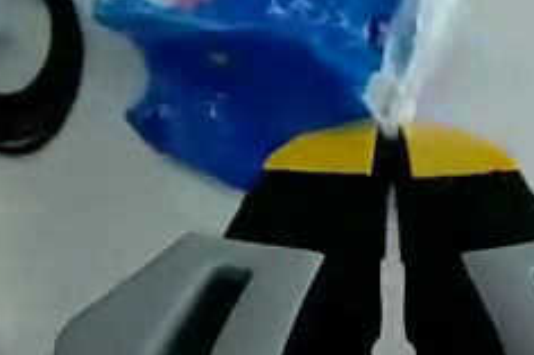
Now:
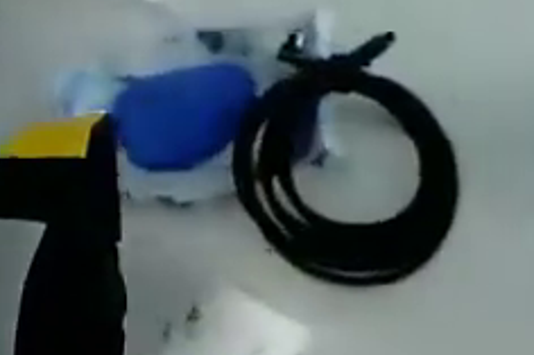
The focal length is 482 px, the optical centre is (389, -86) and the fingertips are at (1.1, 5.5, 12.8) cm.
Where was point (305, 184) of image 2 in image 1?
out of view
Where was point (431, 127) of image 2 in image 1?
[65, 1]
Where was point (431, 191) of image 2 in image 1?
[52, 62]
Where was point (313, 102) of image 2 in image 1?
out of view
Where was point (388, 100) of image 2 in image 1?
out of view
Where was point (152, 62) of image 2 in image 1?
out of view
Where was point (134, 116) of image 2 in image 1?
out of view
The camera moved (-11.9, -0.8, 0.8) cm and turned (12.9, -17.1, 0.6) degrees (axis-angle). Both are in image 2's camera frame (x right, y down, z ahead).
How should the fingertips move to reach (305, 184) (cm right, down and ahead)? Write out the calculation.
Match in image 1: out of view, so can't triangulate
Estimated depth ~ 21.3 cm
Right of the camera ~ -4.2 cm
Down from the camera ~ 13.6 cm
From the fingertips = (right, down, depth) - fingertips = (-4.2, 13.6, 21.3) - (1.1, 5.5, 12.8) = (-5.3, 8.1, 8.5) cm
Between the fingers? no
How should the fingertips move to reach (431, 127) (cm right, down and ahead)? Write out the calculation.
Match in image 1: (65, 1)
Lens distortion: too large to triangulate
Estimated depth ~ 20.6 cm
Right of the camera ~ 1.9 cm
Down from the camera ~ 9.8 cm
From the fingertips = (right, down, depth) - fingertips = (1.9, 9.8, 20.6) - (1.1, 5.5, 12.8) = (0.8, 4.3, 7.8) cm
Between the fingers? no
